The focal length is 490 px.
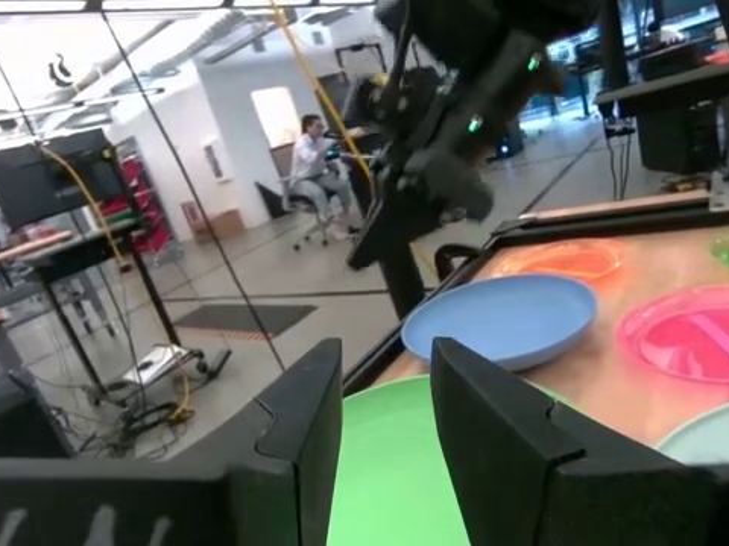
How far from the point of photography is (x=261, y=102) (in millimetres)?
6038

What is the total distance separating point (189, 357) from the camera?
323.2 centimetres

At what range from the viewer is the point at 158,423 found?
8.928 feet

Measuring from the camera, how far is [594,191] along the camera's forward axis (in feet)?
12.217

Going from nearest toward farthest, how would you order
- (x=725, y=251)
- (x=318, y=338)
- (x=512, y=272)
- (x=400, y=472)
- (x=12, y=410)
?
(x=400, y=472), (x=725, y=251), (x=512, y=272), (x=12, y=410), (x=318, y=338)

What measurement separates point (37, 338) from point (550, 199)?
4092 mm

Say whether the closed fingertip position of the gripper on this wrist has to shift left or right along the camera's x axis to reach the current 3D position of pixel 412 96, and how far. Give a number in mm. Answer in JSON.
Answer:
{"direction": "right", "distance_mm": 26}

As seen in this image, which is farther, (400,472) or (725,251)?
(725,251)

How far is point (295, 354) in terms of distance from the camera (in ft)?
10.350

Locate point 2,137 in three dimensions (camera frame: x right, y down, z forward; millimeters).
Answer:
(-3309, -1242, 4359)

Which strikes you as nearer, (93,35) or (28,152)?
(28,152)

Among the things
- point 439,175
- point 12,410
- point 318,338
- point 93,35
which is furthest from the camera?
point 93,35

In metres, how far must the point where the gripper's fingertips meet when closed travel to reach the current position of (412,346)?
0.425

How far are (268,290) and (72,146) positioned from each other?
7.523 feet

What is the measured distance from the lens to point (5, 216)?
8.475 ft

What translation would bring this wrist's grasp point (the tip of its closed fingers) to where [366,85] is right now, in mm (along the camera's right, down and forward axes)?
(-5, -151, 236)

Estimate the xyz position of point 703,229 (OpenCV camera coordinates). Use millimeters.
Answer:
(429, -55, 632)

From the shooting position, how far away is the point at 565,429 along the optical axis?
6.5 centimetres

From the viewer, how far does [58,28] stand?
15.288 ft

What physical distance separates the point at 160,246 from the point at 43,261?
10.044 feet

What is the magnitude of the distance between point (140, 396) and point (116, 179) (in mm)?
1309

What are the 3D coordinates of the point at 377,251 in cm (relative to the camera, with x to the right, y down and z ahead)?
(1.0, -1.7, 38.5)

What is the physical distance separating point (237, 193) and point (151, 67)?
169.5 cm

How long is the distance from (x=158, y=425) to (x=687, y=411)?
285.5cm

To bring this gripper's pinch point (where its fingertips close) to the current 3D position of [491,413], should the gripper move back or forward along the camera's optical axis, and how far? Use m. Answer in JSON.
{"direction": "back", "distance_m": 0.032}

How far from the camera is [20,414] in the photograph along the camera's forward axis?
2128 millimetres
